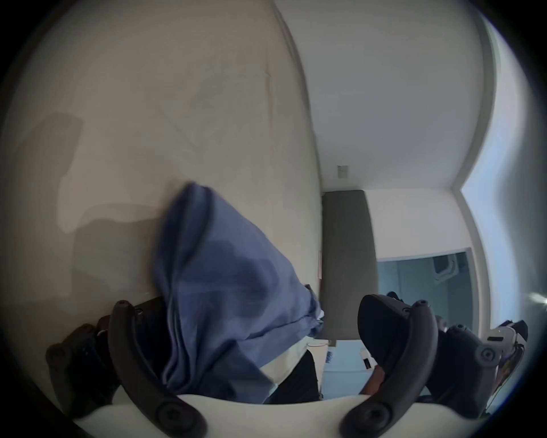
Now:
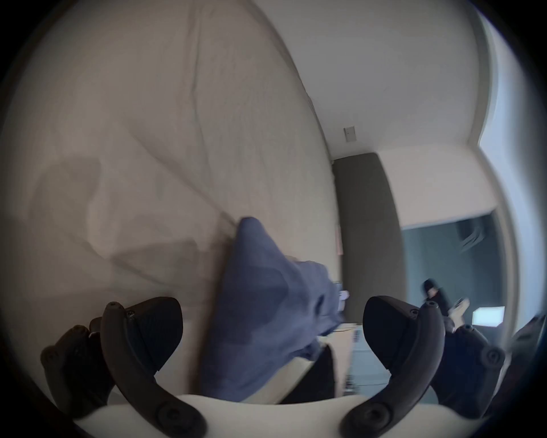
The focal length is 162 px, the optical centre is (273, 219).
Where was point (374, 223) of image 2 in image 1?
[353, 254]
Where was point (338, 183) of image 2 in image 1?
[325, 214]
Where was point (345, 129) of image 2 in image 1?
[339, 167]
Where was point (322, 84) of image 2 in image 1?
[326, 123]
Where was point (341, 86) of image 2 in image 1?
[343, 127]
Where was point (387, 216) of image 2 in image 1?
[366, 248]
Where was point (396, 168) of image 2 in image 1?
[380, 206]
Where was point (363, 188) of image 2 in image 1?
[347, 221]
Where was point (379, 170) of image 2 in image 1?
[364, 207]
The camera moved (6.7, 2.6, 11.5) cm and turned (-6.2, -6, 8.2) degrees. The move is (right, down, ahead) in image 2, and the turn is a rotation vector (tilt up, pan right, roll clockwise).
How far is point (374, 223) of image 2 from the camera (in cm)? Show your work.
In image 1: (353, 254)
Lens distortion: too large to triangulate
Estimated depth ≈ 110.4 cm
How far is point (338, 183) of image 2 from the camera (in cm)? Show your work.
In image 1: (325, 214)
Lens distortion: small
Corrected for the turn = (325, 214) rotated by (6.2, 6, -8.2) degrees = (343, 187)
Parallax in x = 343 − 338 = 5 px, too small to triangulate
Estimated depth ≈ 140.1 cm
